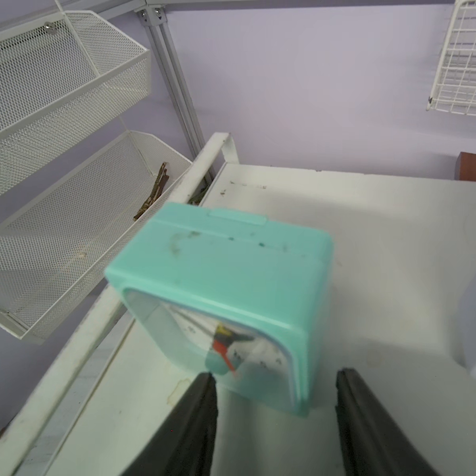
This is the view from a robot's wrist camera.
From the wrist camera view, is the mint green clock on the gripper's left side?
Yes.
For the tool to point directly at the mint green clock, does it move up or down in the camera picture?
Up.
